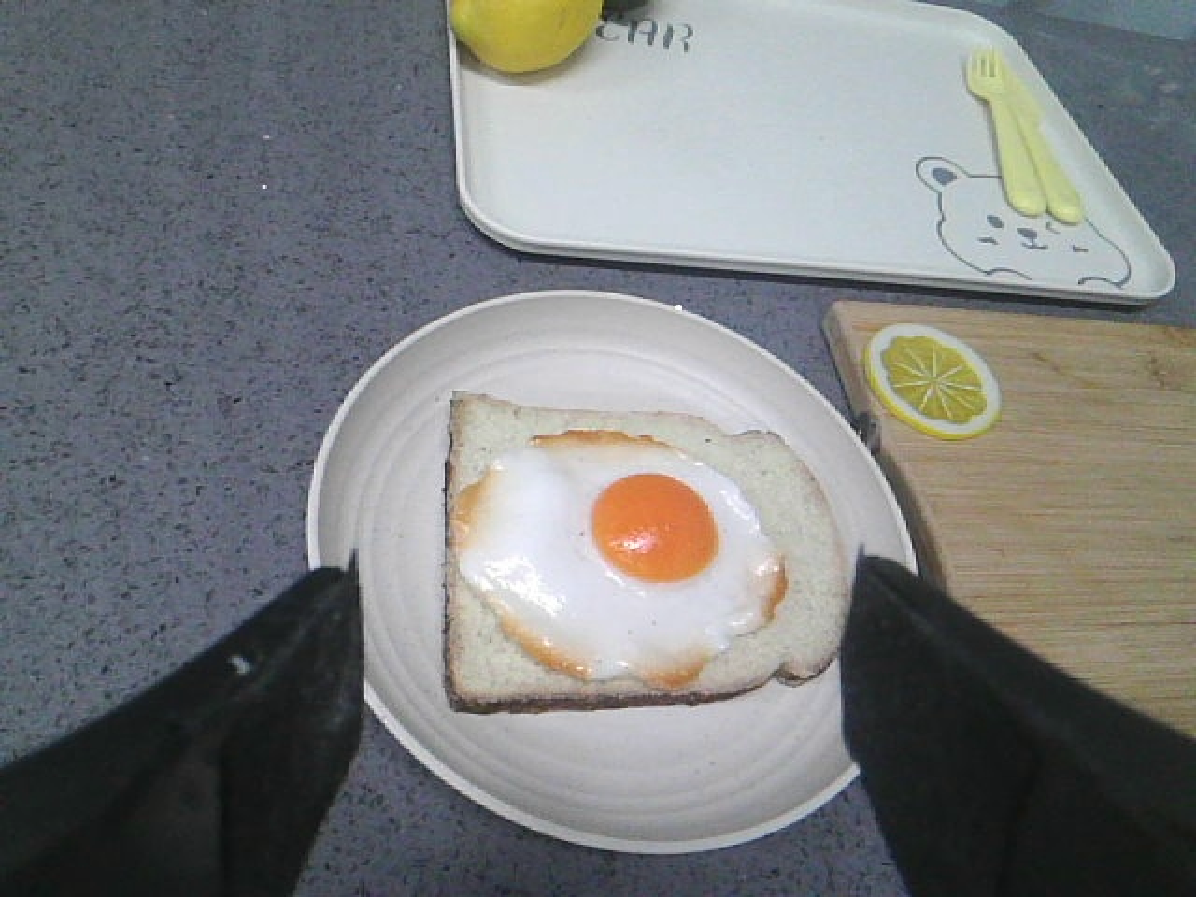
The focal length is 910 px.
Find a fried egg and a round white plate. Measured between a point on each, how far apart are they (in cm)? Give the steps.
Fried egg: at (621, 559), depth: about 28.5 cm
Round white plate: at (645, 780), depth: about 26.8 cm
Offset in the image plane: about 6.1 cm
Depth offset = 28.5 - 26.8 = 1.7 cm
Total distance = sqrt(offset in the image plane^2 + depth offset^2) = sqrt(6.1^2 + 1.7^2) = 6.3 cm
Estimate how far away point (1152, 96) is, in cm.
64.7
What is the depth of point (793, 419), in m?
0.352
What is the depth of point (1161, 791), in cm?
6.6
